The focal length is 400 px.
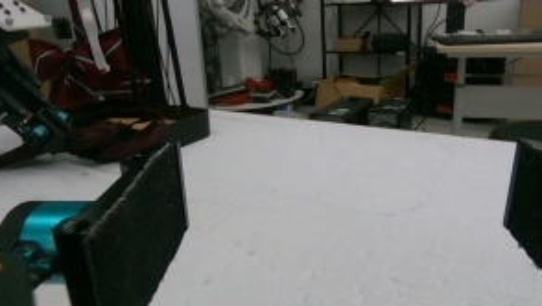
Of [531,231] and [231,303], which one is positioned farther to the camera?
[231,303]

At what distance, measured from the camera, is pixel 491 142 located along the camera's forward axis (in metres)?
0.39

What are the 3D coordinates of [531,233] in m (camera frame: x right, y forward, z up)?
(0.062, 0.091, -0.019)

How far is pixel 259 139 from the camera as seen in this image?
1.513ft

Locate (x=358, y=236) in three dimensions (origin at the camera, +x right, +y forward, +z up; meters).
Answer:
(0.056, 0.250, -0.053)

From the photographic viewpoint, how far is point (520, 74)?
2141 mm

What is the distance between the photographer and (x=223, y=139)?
0.47m

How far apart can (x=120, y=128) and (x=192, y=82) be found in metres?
2.05

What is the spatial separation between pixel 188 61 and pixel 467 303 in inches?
91.85

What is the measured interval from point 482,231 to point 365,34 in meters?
3.27

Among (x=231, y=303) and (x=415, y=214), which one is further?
(x=415, y=214)

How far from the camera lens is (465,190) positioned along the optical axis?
0.30 metres

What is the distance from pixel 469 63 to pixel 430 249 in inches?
102.19

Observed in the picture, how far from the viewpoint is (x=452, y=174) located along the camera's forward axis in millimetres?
328

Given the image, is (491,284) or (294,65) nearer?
(491,284)

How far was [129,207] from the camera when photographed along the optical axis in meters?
0.07

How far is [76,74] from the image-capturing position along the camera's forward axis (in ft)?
1.79

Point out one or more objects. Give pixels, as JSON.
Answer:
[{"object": "bow tie", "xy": [111, 141]}]
